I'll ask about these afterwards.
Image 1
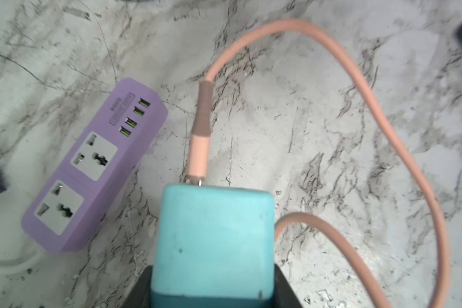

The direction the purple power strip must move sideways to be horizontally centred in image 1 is right.
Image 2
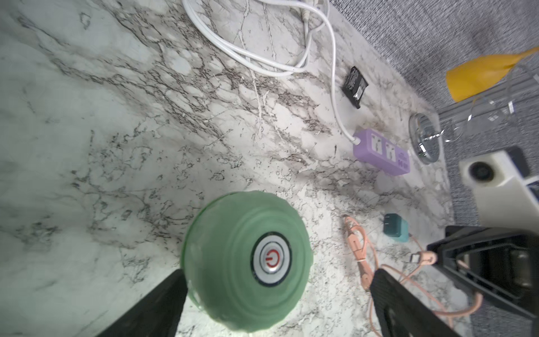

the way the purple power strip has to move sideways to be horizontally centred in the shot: left.
